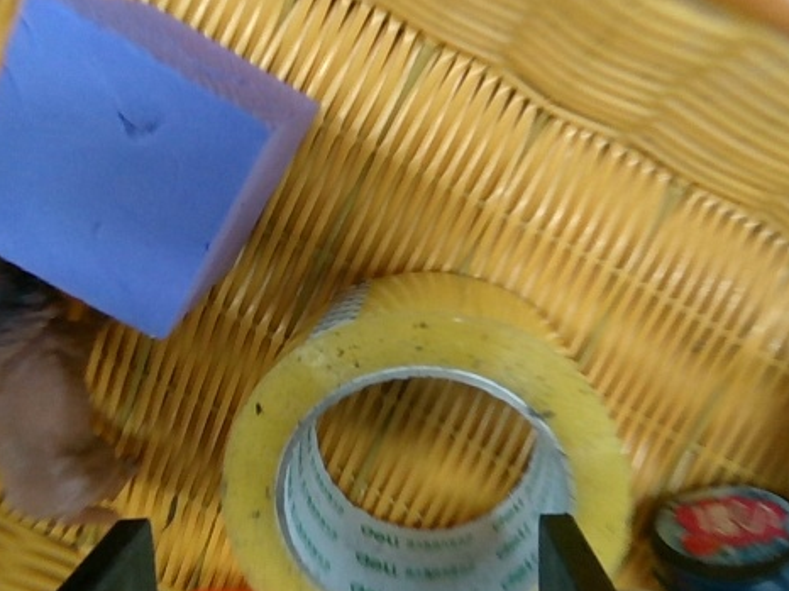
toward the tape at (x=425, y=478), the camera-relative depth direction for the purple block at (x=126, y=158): farther
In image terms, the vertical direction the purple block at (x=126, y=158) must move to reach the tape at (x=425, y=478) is down.
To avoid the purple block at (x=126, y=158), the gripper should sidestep right.
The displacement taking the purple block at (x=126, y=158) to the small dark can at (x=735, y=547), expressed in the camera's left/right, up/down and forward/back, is 6 inches to the right, 4 inches down and 2 inches forward.
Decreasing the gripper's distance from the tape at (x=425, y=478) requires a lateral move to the right.
